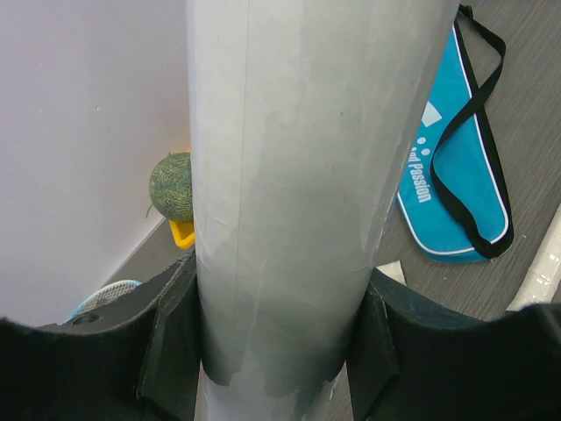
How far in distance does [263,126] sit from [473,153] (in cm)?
45.7

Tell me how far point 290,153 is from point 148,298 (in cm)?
5.2

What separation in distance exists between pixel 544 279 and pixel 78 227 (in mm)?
720

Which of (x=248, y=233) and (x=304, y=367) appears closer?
(x=248, y=233)

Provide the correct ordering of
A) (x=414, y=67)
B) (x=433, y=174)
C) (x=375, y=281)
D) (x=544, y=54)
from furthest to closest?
(x=544, y=54) → (x=433, y=174) → (x=375, y=281) → (x=414, y=67)

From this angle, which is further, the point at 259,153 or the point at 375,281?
the point at 375,281

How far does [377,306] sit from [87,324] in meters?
0.07

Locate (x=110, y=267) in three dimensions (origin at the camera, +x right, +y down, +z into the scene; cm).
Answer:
(-35.9, 11.6, 71.6)

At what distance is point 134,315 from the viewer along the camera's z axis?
2.97 inches

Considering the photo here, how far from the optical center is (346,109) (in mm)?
63

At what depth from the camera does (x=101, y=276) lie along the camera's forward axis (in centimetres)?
71.1

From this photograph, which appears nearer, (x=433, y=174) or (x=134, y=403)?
(x=134, y=403)

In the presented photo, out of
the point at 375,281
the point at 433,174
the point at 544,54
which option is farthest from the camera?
the point at 544,54

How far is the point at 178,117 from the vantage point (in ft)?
2.32

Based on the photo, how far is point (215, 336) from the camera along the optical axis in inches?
4.08

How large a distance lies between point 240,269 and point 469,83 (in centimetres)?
56.3

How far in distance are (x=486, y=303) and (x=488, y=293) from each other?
12 mm

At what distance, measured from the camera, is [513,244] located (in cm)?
37.3

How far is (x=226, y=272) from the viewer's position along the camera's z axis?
8.7 centimetres

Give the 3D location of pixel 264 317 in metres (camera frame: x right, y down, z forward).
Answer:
(-0.004, 0.027, 0.089)

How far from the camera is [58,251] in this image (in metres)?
0.64

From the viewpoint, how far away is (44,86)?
1.813 ft

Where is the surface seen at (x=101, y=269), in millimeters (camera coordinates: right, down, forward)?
(-373, 118, 707)
